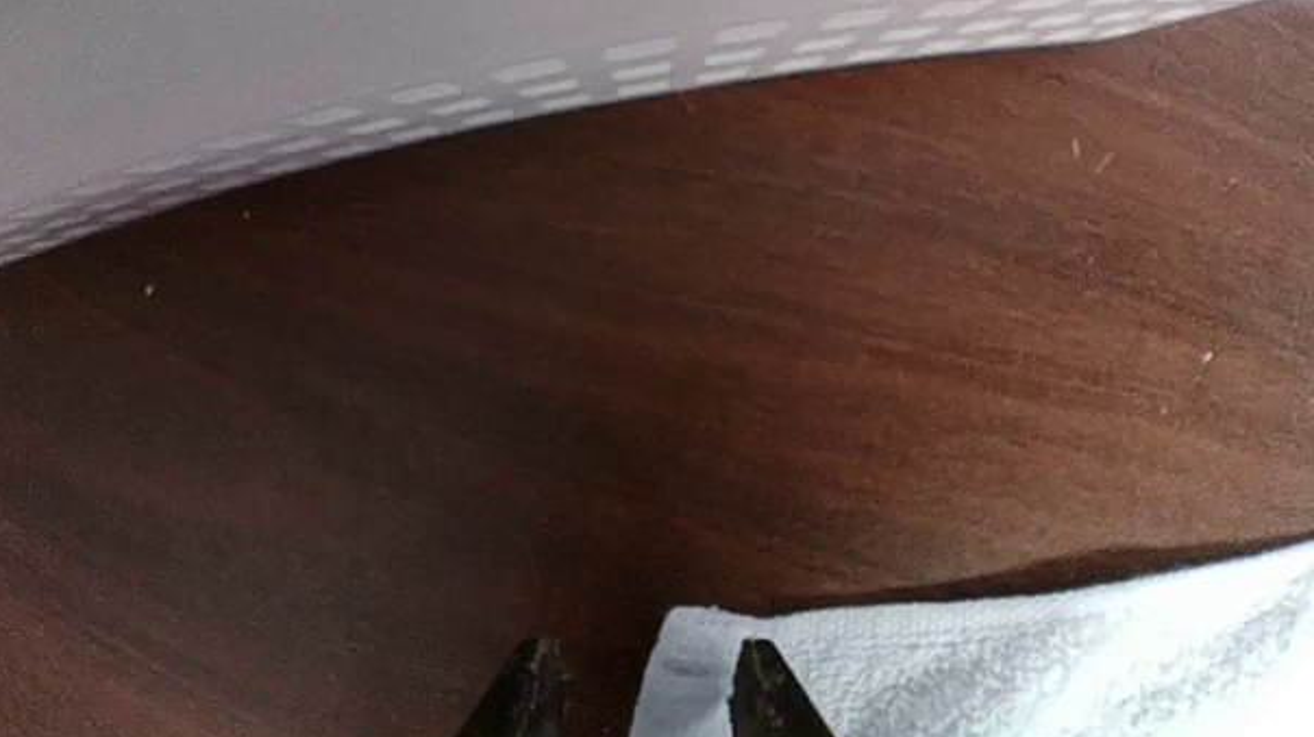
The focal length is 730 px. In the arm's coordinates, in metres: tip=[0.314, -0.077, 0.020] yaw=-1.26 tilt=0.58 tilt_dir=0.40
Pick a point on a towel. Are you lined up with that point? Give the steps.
Towel: at (1167, 685)
Spot straight below the gripper: (647, 647)
Error right in the image ≈ 0.095 m
Error up in the image ≈ -0.016 m
Image right, in the arm's axes = (cos(yaw), sin(yaw)) = (cos(-1.26), sin(-1.26)) = (0.306, -0.952)
Image up, in the arm's axes = (-sin(yaw), cos(yaw)) = (0.952, 0.306)
Move = error right × image right + error up × image up = 0.095 × (0.306, -0.952) + (-0.016) × (0.952, 0.306) = (0.014, -0.095) m
New position = tip + move = (0.314, -0.077) + (0.014, -0.095) = (0.328, -0.172) m
Distance to move = √(0.014² + (-0.095)²) = 0.096 m
Lined up (within 0.02 m)? 0.096 ≥ 0.02, so no
